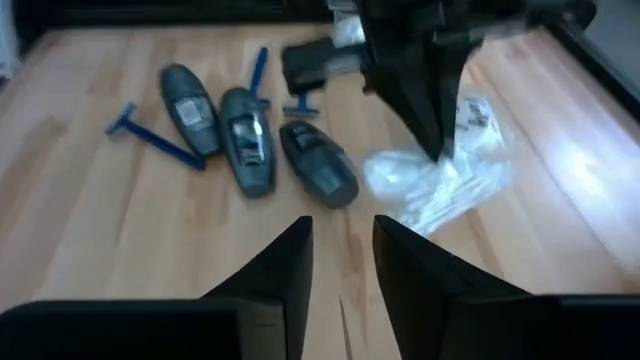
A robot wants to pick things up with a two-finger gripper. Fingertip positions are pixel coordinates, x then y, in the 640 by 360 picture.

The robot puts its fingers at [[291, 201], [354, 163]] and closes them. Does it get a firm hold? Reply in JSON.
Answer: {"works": true}

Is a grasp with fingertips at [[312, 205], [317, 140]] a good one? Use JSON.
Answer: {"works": false, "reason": "too_narrow"}

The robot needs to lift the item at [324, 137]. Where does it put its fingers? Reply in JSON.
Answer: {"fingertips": [[274, 180], [353, 156]]}

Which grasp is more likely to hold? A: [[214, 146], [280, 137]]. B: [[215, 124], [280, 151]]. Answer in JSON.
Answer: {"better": "A", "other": "blocked"}

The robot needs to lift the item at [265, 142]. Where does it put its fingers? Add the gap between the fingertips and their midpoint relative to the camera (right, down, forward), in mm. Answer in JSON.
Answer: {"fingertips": [[207, 152], [285, 130]], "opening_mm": 79, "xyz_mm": [-68, -37, 318]}

